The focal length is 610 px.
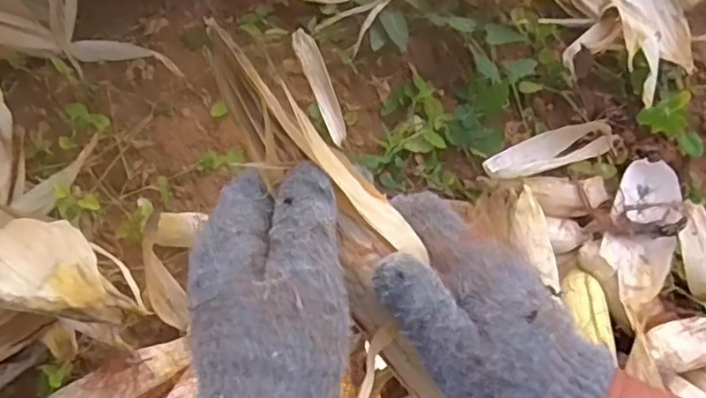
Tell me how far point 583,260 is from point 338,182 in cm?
59.2

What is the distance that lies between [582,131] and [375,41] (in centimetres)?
30.8

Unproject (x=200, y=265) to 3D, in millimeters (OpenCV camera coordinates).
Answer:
(-67, 29, 263)

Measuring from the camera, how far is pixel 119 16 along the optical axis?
3.243 feet

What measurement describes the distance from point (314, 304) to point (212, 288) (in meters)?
0.044

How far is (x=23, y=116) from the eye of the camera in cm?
84.3

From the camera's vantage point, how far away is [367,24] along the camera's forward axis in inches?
33.30

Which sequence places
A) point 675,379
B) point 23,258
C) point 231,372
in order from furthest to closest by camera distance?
point 675,379
point 23,258
point 231,372

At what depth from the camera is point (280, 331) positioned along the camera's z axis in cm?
23.8

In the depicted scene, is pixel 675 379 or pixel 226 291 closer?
pixel 226 291

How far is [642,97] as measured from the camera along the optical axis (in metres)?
0.822

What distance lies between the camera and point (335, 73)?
0.849m

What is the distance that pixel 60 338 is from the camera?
24.98 inches

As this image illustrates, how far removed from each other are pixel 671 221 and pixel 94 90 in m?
0.797

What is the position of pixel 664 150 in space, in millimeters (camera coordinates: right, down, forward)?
(433, -67, 858)

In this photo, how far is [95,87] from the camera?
2.815 feet

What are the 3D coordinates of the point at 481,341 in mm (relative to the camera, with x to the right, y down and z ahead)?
(58, 65, 276)

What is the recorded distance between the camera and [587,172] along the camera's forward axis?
80.6 cm

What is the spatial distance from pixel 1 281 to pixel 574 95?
73.7 cm

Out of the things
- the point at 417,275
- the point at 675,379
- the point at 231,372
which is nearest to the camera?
the point at 231,372

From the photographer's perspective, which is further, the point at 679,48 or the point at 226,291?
the point at 679,48

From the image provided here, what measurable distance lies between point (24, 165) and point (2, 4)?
0.282 metres

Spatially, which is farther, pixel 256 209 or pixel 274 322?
pixel 256 209
